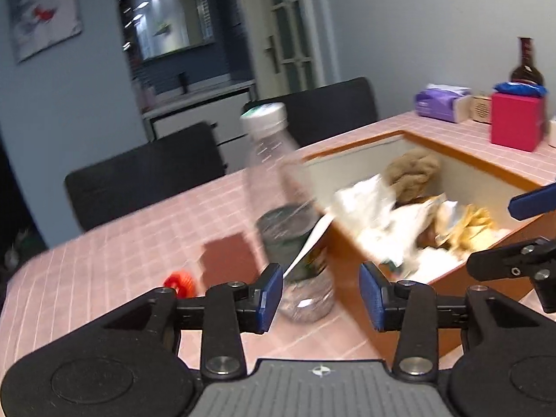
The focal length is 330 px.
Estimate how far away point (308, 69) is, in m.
1.765
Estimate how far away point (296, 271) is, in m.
0.308
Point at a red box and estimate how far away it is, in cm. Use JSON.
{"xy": [517, 119], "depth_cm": 63.0}
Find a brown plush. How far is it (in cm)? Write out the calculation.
Pixel: (407, 173)
Edge pixels: (403, 154), (424, 191)
Size in pixels = sqrt((424 - 403)**2 + (191 - 154)**2) = 43 px
Real size ~ 5.7 cm
Depth = focal length * real size / size in pixels = 330 * 5.7 / 43 = 43.7 cm
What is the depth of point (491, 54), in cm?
77.3
